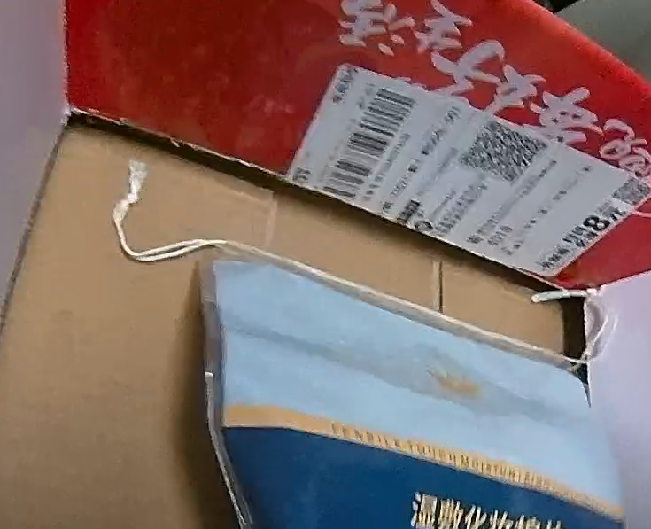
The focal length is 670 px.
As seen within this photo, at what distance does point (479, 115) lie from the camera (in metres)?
0.213

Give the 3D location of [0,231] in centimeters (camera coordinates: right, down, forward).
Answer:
(-9.0, -1.3, 17.0)

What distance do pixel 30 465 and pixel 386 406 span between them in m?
0.107

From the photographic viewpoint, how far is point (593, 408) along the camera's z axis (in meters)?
0.264

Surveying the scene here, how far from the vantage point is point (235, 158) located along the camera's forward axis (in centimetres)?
24.0

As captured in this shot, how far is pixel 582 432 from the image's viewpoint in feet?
0.768

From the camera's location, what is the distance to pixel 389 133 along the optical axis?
0.224m

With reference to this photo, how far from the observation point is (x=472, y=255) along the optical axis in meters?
0.291

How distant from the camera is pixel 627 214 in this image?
247 mm

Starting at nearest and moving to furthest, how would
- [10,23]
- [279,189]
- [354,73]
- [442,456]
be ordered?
[10,23], [442,456], [354,73], [279,189]

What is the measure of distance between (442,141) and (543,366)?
0.337 feet

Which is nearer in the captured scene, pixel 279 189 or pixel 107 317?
pixel 107 317

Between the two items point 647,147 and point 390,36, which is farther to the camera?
point 647,147

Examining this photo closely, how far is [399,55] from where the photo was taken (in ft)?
0.643

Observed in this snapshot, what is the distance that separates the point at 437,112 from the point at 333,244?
7.1 cm

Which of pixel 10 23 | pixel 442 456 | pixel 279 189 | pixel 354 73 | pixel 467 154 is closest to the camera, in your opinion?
pixel 10 23

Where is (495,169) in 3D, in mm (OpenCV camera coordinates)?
(61, -36, 234)

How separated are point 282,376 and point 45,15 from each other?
12.3 cm

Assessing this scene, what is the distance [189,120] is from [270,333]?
8.3 cm

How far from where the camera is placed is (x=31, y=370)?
0.187 metres

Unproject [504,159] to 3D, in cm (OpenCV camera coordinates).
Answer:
(6.2, -3.9, 22.9)

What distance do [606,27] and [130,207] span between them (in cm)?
101.6

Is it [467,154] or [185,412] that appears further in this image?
[467,154]
